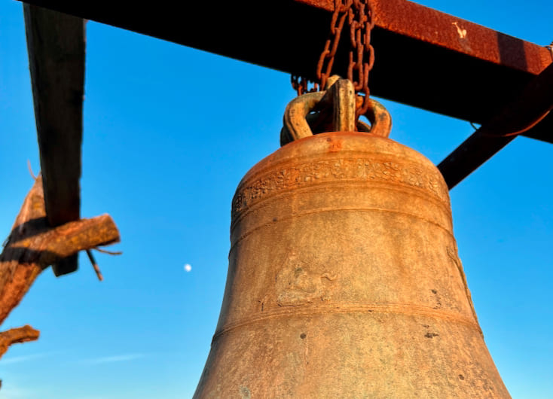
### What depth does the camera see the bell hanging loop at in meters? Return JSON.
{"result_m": 1.59}

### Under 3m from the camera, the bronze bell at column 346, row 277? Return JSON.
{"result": true}

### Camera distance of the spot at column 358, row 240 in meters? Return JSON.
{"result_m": 1.37}

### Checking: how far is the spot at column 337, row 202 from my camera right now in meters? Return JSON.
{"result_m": 1.41}

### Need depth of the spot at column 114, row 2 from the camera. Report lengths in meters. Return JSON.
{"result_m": 1.72}

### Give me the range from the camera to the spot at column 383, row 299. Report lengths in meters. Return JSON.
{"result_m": 1.30}

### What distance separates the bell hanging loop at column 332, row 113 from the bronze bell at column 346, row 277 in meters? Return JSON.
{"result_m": 0.41}

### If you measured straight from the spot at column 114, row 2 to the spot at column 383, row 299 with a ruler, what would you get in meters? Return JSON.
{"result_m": 0.90}

